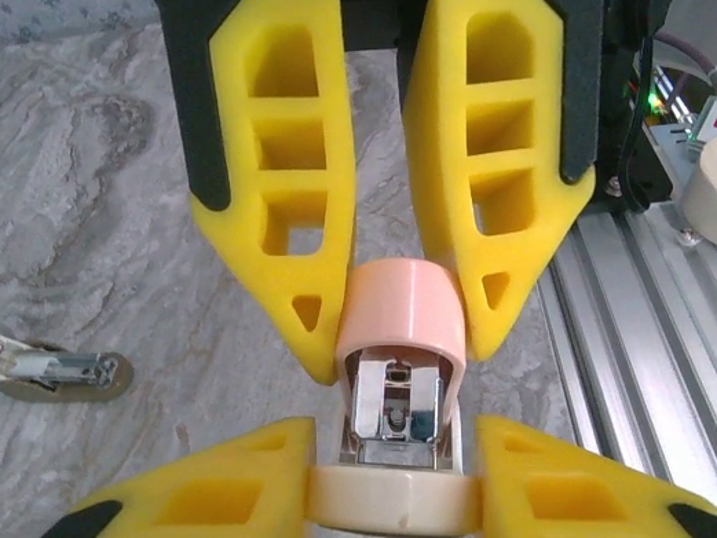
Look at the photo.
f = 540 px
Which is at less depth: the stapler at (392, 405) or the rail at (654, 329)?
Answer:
the stapler
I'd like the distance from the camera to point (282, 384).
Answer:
approx. 299 mm
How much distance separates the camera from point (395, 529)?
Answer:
approx. 69 mm
